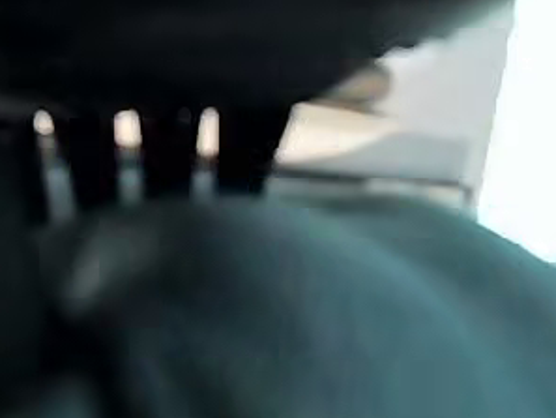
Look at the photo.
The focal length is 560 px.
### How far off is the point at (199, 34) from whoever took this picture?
6.1 cm

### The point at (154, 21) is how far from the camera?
5.8 cm

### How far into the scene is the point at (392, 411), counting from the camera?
8.1 cm

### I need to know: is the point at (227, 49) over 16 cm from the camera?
No

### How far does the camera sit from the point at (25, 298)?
6.6 cm

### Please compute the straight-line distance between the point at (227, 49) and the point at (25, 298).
3.9 cm

